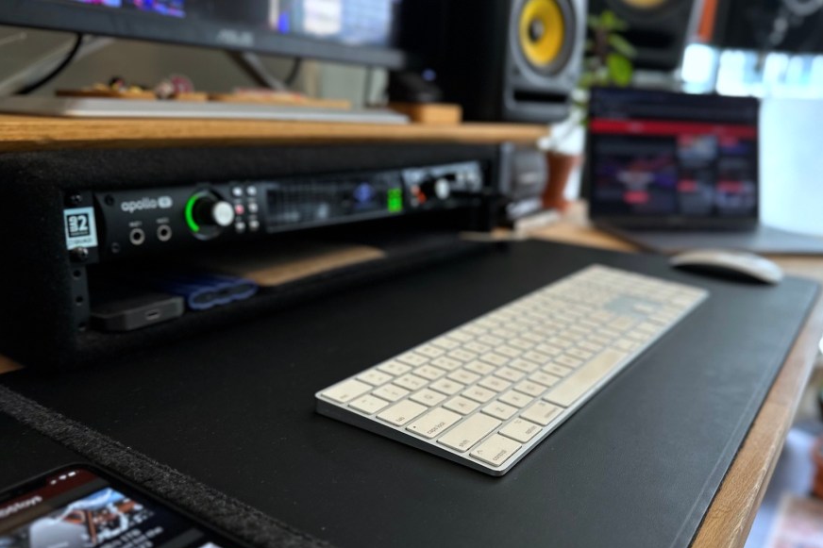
- Which has the larger distance to the camera, the laptop or the silver keyboard?
- the laptop
- Actual length of the white mouse at (x=730, y=265), please. Answer in centimetres.
- around 11.3 cm
- Of the spacebar key at (x=584, y=378) and the white mouse at (x=730, y=265), which has the smaller depth?
- the spacebar key
- Calculate the distance from the spacebar key at (x=584, y=378) to the laptop at (x=682, y=174). Answer in centimetres.
- around 62.3 cm
